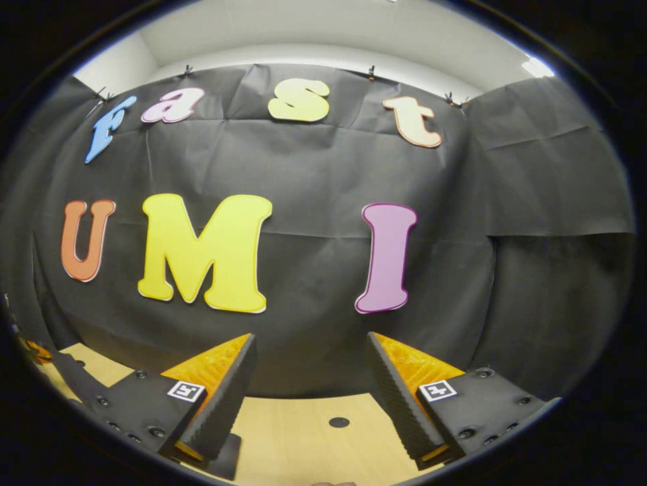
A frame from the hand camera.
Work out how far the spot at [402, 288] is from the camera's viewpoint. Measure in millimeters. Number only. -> 545
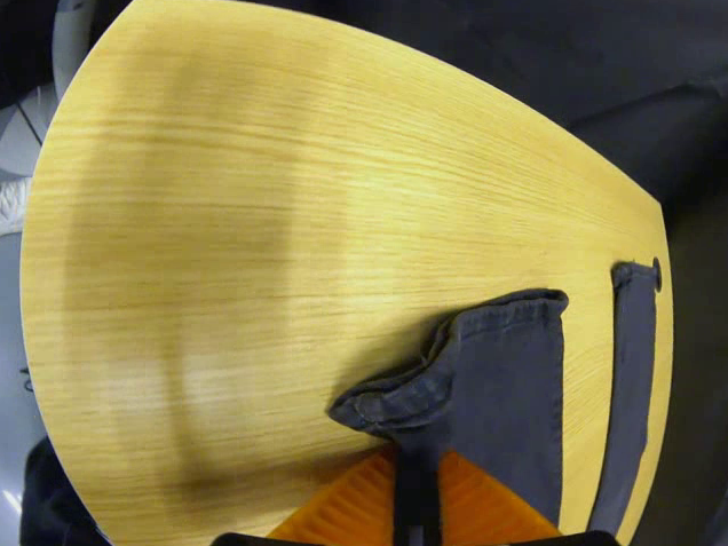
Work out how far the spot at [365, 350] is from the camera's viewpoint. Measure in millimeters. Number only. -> 140
